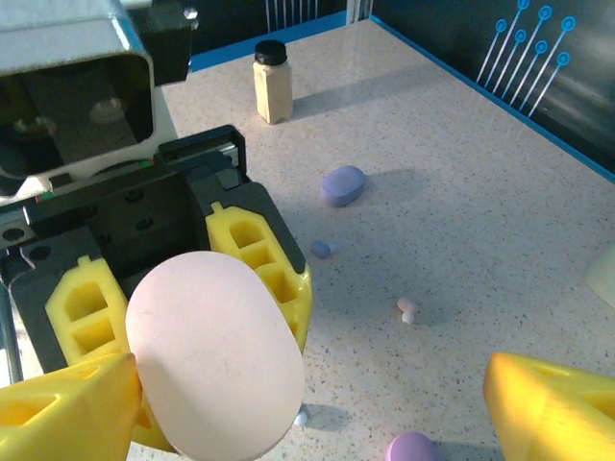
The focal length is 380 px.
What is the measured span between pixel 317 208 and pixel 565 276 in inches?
11.39

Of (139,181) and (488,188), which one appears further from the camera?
(488,188)

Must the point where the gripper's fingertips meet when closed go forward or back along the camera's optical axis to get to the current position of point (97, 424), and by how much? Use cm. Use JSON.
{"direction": "back", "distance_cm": 1.9}

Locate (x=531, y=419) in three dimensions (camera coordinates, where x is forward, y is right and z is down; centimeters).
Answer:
(7.5, 4.5, 3.7)

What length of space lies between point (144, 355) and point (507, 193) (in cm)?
49.6

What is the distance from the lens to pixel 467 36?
62.9 cm

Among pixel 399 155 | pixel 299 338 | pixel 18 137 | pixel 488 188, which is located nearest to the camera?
pixel 18 137

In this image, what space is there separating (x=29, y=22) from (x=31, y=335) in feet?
0.27

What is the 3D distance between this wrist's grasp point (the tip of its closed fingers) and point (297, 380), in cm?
1.0

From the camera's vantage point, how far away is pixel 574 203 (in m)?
0.47

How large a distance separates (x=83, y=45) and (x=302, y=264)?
3.48 inches

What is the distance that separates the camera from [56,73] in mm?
81

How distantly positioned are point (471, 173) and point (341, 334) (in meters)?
0.29

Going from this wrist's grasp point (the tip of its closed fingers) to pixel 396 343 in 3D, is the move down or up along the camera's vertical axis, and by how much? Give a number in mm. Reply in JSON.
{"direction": "down", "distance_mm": 72}

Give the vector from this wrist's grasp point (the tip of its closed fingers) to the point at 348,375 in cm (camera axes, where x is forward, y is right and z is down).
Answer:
(25.7, 3.5, 9.7)

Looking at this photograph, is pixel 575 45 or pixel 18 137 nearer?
pixel 18 137

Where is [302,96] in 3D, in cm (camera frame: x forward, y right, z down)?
(60.4, -1.1, -22.2)

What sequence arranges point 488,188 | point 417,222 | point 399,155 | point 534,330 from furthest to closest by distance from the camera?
point 399,155
point 488,188
point 417,222
point 534,330

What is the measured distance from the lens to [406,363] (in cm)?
35.6

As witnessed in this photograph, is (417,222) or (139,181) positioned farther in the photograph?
(417,222)

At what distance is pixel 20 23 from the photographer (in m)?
0.08

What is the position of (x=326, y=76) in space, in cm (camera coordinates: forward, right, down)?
(63.8, 2.9, -26.9)

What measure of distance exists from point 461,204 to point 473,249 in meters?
0.07

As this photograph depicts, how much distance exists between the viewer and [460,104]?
0.59 m

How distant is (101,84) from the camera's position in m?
0.09

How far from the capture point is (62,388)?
0.07 m

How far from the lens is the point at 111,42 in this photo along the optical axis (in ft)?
0.27
